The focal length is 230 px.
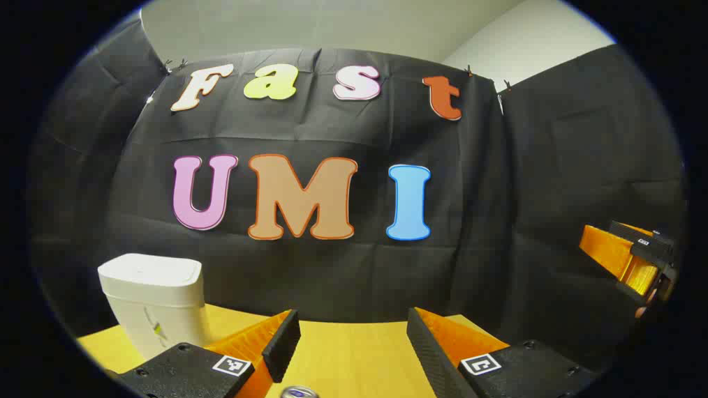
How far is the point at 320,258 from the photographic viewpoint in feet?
2.162

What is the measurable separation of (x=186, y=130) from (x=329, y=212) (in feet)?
2.342

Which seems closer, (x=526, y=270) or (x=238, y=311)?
(x=526, y=270)

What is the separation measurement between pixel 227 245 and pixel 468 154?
0.889m

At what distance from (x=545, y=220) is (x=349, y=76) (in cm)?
91.3

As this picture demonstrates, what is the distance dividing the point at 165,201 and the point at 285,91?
0.673 meters

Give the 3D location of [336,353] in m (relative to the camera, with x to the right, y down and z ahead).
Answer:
(-0.050, 0.477, 0.464)

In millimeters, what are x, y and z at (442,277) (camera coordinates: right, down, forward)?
(294, 295, 649)

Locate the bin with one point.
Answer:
(154,300)

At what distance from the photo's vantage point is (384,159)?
0.698 meters

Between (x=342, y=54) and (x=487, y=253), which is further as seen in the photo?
(x=342, y=54)

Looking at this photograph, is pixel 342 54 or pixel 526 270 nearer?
pixel 526 270

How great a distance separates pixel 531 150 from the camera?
0.598 metres

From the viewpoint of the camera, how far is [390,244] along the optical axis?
2.185ft

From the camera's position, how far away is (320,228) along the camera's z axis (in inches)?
26.04

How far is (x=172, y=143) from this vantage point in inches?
25.92

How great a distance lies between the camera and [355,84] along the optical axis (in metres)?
0.738

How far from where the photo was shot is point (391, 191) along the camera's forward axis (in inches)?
26.97
